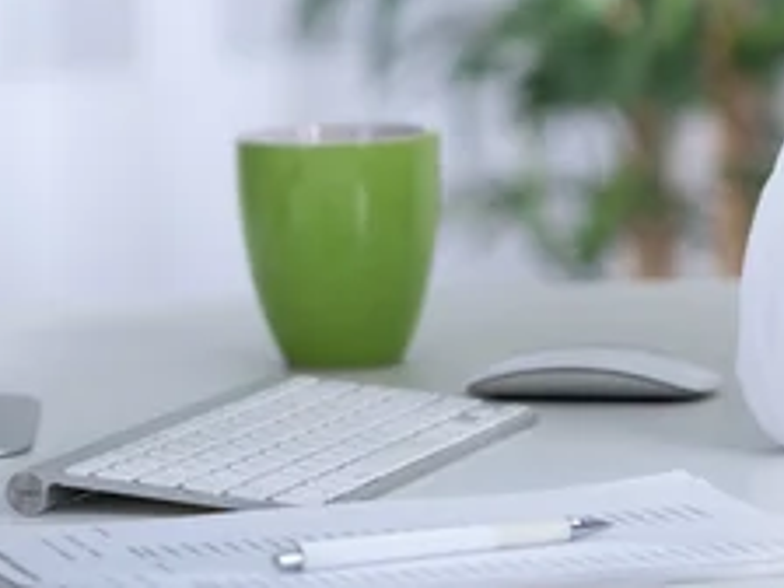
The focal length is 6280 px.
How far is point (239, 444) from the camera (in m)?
2.38
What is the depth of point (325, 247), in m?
2.54
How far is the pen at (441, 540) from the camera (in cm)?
223.0
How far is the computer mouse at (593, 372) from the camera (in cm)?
248.7
